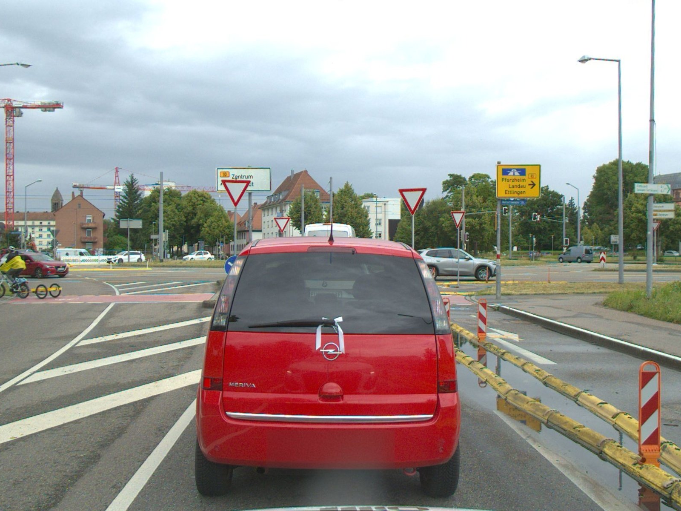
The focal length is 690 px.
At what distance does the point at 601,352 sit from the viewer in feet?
37.1

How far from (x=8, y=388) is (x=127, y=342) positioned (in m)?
4.06

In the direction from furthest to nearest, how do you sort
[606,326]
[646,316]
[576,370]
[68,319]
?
[68,319], [646,316], [606,326], [576,370]

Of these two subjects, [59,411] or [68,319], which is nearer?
[59,411]

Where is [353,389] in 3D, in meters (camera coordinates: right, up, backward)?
(0.07, -0.72, -3.87)

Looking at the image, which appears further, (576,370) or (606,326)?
(606,326)

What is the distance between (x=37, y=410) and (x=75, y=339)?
638 centimetres

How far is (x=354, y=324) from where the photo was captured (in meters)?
3.85

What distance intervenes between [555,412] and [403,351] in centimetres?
322

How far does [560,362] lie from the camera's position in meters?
10.1

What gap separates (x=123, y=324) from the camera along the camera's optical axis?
15356 mm

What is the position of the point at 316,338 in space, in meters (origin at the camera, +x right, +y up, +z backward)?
(-0.13, -0.45, -3.91)

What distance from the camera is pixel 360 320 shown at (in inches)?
153

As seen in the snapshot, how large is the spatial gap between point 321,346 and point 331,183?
232 feet

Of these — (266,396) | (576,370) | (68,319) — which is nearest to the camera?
(266,396)

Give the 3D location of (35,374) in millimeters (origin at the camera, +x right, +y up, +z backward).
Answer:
(-4026, -1492, -9046)

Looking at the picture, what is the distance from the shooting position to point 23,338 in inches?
524

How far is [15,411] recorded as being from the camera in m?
6.84

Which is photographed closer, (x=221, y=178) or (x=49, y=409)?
(x=49, y=409)

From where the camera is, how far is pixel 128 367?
936 centimetres

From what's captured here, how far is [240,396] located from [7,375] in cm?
640

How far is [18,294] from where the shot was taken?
2561 cm

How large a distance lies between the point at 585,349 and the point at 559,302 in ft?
32.3
